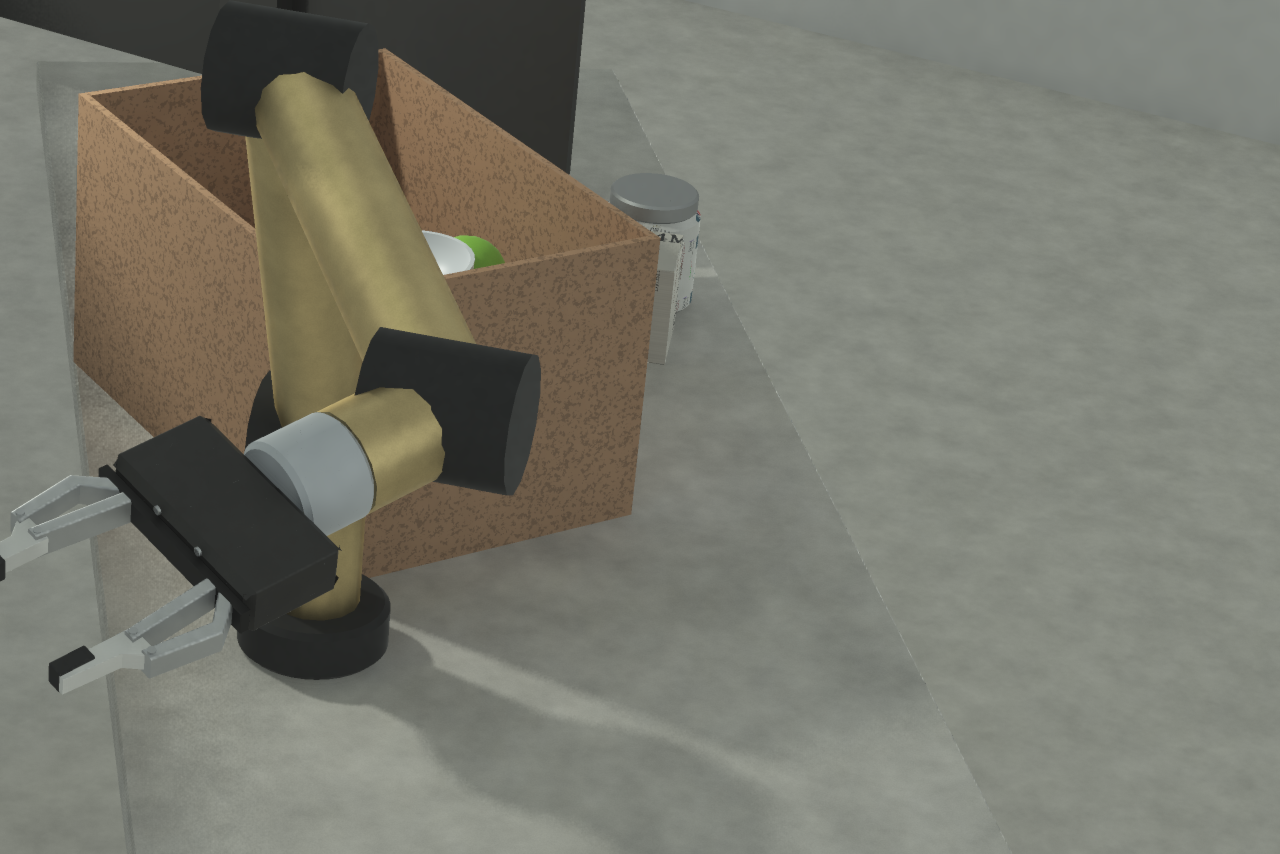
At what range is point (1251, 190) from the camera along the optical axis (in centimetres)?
546.8

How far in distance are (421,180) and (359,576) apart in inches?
18.74

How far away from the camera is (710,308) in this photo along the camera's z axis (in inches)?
110.06

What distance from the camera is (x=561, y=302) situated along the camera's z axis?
7.691 feet

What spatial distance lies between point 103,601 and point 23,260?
8.493 feet

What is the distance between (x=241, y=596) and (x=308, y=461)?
8.5cm

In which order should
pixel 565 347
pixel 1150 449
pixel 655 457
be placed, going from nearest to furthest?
pixel 565 347
pixel 655 457
pixel 1150 449

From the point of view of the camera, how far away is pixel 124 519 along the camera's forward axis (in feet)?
5.619

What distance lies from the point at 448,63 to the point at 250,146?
2.691 feet

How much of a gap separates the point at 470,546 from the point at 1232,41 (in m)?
3.481

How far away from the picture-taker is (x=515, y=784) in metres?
2.142

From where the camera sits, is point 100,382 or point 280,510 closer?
point 280,510

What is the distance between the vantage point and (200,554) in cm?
168.3

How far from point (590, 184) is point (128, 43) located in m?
0.419

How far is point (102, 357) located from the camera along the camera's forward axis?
2.556 metres

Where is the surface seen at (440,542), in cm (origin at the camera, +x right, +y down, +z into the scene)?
(-13.9, 8.0, 237.7)

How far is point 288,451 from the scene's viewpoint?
171.6cm

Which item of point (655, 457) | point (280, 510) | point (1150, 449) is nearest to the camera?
point (280, 510)

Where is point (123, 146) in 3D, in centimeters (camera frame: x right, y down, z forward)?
(-37.2, -20.2, 245.6)

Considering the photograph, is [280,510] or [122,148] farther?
[122,148]

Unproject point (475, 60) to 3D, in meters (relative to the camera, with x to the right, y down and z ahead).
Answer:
(-0.134, -0.299, 2.779)

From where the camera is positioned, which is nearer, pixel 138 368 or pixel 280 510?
pixel 280 510

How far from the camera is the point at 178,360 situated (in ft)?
8.026
